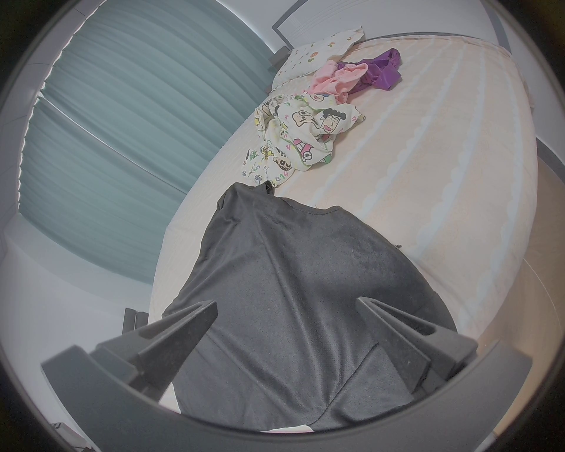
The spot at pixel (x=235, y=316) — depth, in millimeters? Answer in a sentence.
The camera sees the spot at pixel (x=235, y=316) at a depth of 219 mm.

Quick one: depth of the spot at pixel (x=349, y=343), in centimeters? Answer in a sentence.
The spot at pixel (x=349, y=343) is at a depth of 11.4 cm.

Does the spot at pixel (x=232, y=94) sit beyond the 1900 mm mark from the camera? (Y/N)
N

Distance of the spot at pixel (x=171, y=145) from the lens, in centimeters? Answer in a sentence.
Seen from the camera, the spot at pixel (x=171, y=145) lies at a depth of 113.6 cm.

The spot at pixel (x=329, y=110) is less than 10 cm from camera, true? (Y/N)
N

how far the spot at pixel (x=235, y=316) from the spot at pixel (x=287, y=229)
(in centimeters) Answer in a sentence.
Measured in 3D, the distance from the spot at pixel (x=235, y=316) to the spot at pixel (x=287, y=229) is 16.5 cm.

